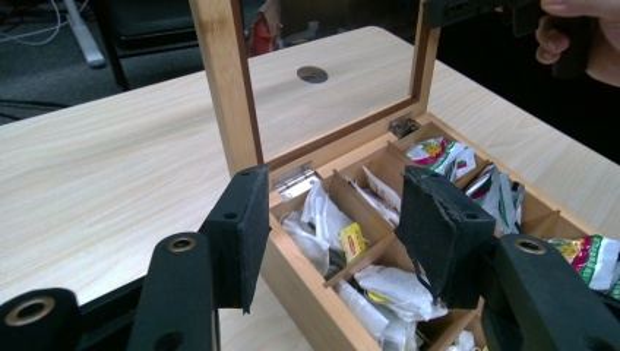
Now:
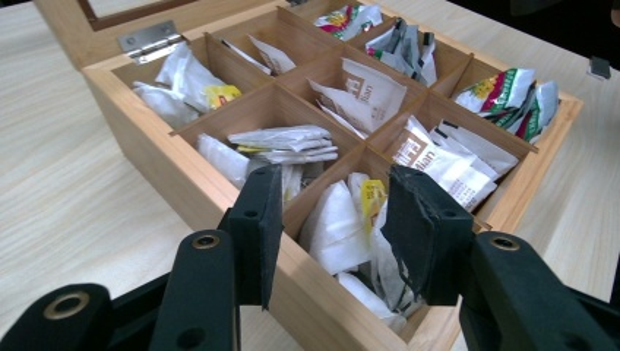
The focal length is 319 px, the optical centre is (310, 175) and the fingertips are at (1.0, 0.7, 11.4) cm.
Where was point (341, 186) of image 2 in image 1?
out of view
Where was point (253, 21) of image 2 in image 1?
[369, 157]
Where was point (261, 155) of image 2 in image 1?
[390, 308]
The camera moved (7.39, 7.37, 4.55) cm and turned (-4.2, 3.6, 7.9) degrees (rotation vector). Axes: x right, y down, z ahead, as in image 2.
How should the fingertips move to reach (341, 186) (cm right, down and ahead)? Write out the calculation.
Match in image 1: out of view, so can't triangulate
Depth by eye ~ 15.6 cm
Right of the camera = (x - centre x) * depth / focal length = (341 - 310) * 15.6 / 319 = 1.5 cm
Down from the camera = (y - centre y) * depth / focal length = (186 - 175) * 15.6 / 319 = 0.5 cm
From the fingertips = (right, down, depth) - fingertips = (1.5, 0.5, 15.6) - (1.0, 0.7, 11.4) = (0.5, -0.2, 4.2) cm
Between the fingers? no
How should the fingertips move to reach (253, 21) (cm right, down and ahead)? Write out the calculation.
Match in image 1: (369, 157)
Lens distortion: small
With the camera's turn undone = (369, 157) rotated by (4.2, -3.6, -7.9) degrees = (344, 127)
Disparity in y = 127 - 21 = 106 px
Pixels from centre = 127 - 175 = -48 px
Depth = (focal length * move down - pixels from centre * move ahead) / disparity = (319 * 7.37 - (-48) * 4.55) / 106 = (2351.03 - (-218.4)) / 106 = 2569.43 / 106 = 24.2 cm
Right of the camera = (x - centre x) * depth / focal length = (253 - 310) * 24.2 / 319 = -4.3 cm
Down from the camera = (y - centre y) * depth / focal length = (21 - 175) * 24.2 / 319 = -11.7 cm
From the fingertips = (right, down, depth) - fingertips = (-4.3, -11.7, 24.2) - (1.0, 0.7, 11.4) = (-5.3, -12.4, 12.8) cm
Between the fingers? no
